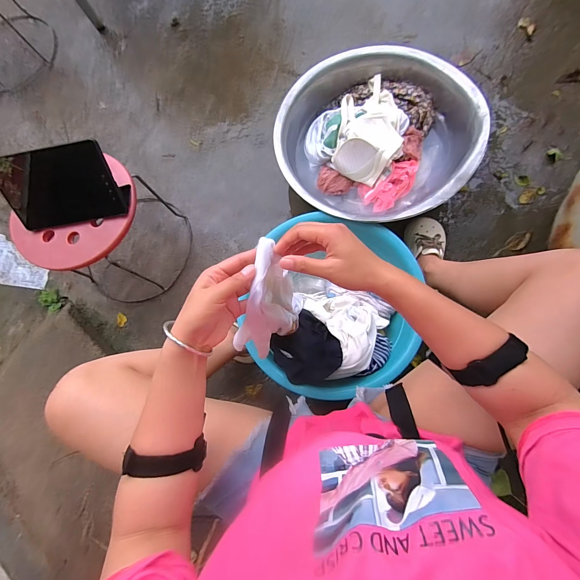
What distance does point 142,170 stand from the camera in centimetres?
102.5

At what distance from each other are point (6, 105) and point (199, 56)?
2.465 feet

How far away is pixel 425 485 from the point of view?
23.8 cm

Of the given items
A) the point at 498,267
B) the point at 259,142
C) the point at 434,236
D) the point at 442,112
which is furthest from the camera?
the point at 259,142

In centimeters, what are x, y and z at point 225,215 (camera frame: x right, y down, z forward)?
(-21.0, -24.3, 97.0)

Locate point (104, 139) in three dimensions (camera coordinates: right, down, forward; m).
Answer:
(-0.652, -0.529, 1.051)

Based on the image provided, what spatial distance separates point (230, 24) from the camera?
41.55 inches

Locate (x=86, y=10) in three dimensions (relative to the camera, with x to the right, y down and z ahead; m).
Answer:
(-0.714, -0.977, 1.044)

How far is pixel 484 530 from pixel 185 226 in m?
0.972

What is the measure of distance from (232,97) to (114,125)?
43.7 cm

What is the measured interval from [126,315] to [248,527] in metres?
0.802

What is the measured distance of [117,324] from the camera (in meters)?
0.910

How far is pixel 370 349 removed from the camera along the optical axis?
0.688 meters

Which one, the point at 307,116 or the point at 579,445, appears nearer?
the point at 579,445

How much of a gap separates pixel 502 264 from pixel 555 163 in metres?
0.557

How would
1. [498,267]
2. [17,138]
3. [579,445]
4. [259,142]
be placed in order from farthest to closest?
[17,138] → [259,142] → [498,267] → [579,445]

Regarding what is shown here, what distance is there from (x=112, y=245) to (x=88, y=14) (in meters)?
0.991

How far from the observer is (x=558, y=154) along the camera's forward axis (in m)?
0.820

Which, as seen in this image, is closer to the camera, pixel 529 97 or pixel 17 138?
pixel 529 97

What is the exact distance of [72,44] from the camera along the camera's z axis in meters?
1.111

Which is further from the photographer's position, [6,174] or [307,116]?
[6,174]

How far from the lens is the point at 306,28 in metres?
1.014

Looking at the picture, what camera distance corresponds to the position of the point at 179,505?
32.6cm
